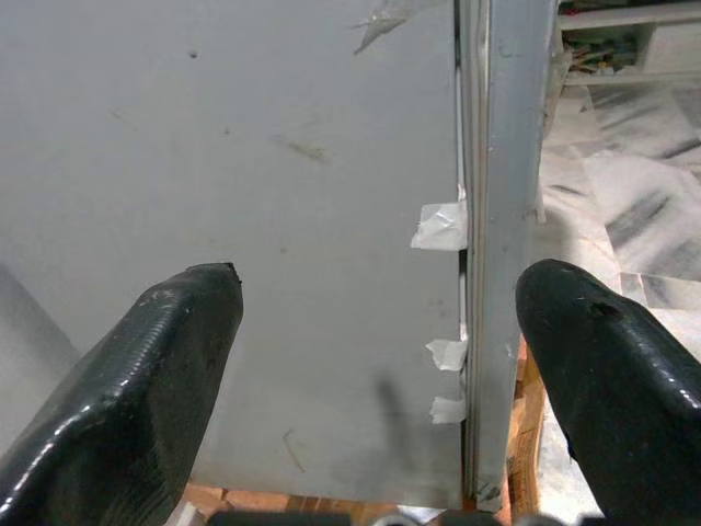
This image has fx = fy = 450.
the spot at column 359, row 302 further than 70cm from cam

no

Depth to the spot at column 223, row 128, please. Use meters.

Roughly 0.282m from the viewpoint.

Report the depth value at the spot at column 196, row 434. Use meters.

Maybe 0.077m.

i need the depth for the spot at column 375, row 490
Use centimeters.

62.3cm, roughly.

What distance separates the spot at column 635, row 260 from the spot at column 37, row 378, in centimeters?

That's roughly 140.8cm.

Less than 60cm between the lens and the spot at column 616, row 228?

no

